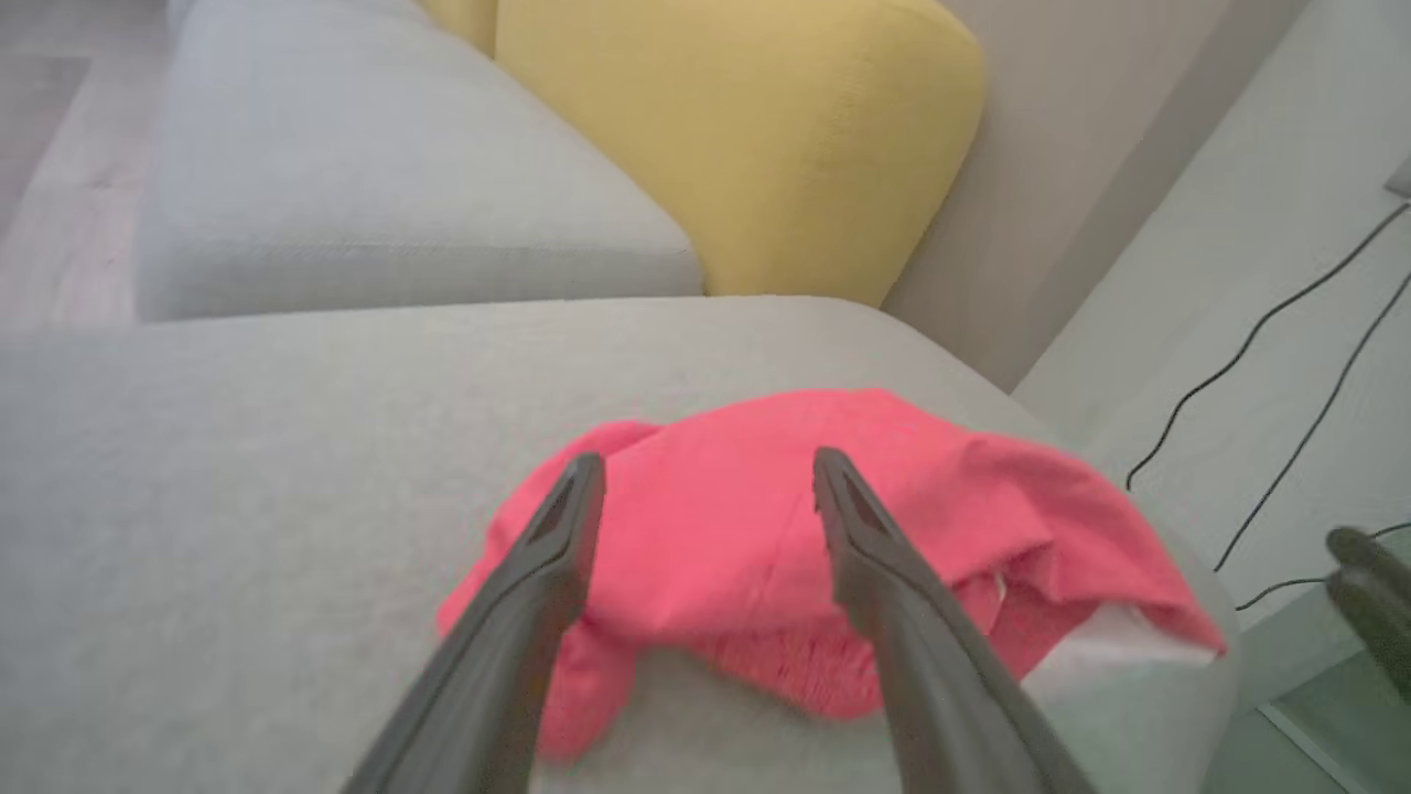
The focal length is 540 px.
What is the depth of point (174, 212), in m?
0.42
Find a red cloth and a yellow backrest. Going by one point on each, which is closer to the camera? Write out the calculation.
Red cloth: at (712, 582), depth: about 16.5 cm
Yellow backrest: at (781, 111), depth: about 64.0 cm
Depths: 16.5 < 64.0
Closer: red cloth
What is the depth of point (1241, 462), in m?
0.75
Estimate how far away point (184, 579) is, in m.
0.18
